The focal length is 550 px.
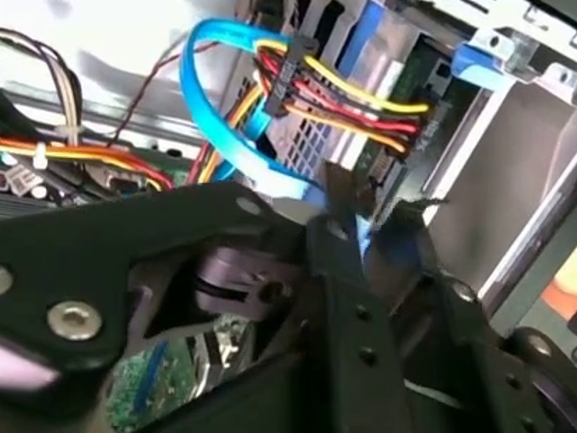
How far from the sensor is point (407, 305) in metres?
0.12

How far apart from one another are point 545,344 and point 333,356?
63 millimetres

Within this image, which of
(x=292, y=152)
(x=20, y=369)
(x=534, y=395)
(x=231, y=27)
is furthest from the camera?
(x=292, y=152)

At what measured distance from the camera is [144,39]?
0.29 meters

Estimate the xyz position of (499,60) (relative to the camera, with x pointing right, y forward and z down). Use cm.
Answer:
(6.8, 17.6, -5.0)

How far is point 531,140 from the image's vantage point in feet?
0.78

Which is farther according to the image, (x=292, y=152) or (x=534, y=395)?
(x=292, y=152)

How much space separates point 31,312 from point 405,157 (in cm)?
13.7

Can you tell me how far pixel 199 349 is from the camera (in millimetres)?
340

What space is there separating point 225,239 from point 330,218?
32 mm

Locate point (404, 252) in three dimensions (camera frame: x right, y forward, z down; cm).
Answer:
(2.9, 13.4, 0.9)

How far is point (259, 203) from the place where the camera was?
0.11 meters

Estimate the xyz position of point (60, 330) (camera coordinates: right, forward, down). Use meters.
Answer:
(-0.027, 0.067, 0.014)

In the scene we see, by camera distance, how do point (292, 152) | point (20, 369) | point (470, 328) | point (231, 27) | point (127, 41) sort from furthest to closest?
point (127, 41) → point (292, 152) → point (231, 27) → point (470, 328) → point (20, 369)

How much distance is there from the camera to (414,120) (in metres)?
0.18

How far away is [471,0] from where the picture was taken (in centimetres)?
14.8

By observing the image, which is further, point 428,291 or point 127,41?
point 127,41

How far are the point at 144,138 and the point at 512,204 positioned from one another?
0.661 feet

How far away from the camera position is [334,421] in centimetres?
6.7

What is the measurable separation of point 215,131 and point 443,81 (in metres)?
0.08

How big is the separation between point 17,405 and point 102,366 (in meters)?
0.01

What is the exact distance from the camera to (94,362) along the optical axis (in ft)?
0.21

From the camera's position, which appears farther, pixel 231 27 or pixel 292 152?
pixel 292 152
